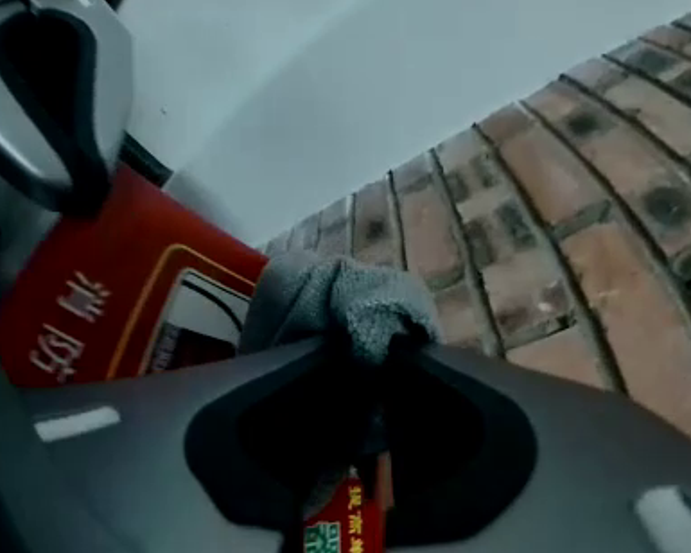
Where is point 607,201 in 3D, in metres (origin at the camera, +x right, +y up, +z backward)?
(0.183, 0.041, -0.136)

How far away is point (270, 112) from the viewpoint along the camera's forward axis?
279 mm

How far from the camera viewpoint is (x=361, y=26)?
20.1 cm

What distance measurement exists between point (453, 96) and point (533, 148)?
0.364 feet

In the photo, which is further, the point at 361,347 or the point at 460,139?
the point at 460,139

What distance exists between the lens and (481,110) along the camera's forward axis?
0.243 meters

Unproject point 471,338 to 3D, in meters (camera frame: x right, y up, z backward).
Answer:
(0.084, -0.045, -0.178)

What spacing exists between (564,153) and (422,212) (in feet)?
0.469

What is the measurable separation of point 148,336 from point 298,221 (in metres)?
0.338

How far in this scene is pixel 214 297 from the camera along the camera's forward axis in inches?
5.00

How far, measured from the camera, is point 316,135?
0.295 metres

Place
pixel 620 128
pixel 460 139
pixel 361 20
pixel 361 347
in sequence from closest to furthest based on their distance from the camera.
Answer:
pixel 361 347 < pixel 620 128 < pixel 361 20 < pixel 460 139

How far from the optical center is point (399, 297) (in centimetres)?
10.3

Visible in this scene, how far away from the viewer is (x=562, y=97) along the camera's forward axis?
183 millimetres

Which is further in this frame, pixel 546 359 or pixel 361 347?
pixel 546 359

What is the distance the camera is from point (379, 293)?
0.105 meters

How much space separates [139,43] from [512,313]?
0.680 m

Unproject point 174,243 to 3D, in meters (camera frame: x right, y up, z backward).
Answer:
(-0.080, 0.012, -0.118)

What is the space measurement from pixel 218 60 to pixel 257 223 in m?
0.288

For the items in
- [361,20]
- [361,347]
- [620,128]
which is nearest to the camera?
[361,347]

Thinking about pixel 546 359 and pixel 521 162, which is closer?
pixel 546 359

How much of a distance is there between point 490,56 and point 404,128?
0.128 metres

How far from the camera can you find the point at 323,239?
352mm
